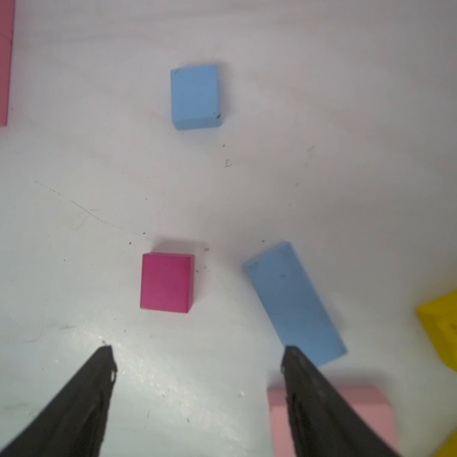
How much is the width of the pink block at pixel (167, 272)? The pink block at pixel (167, 272): about 2.9 centimeters.
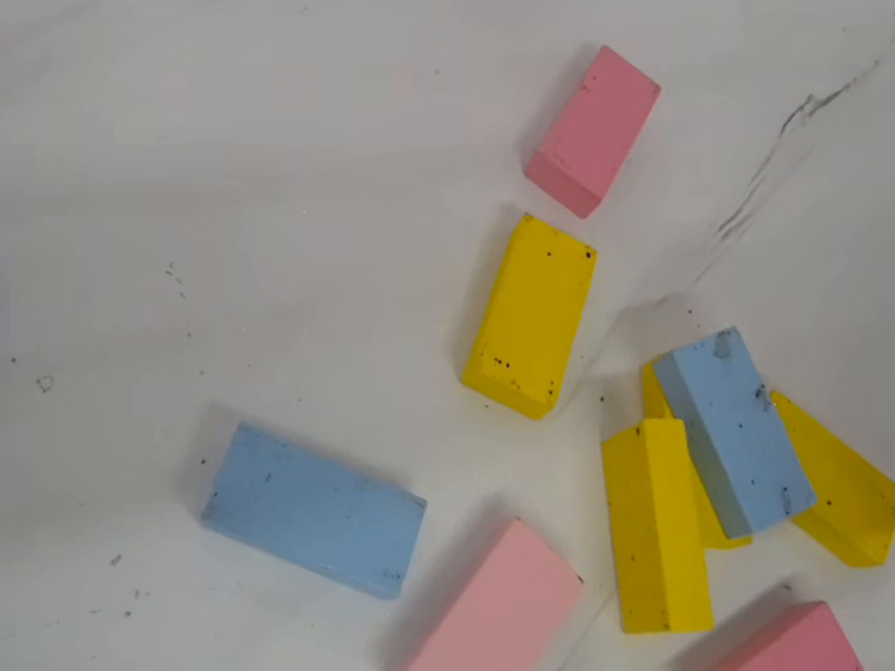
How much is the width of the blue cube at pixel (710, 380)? The blue cube at pixel (710, 380): about 3.3 centimeters.
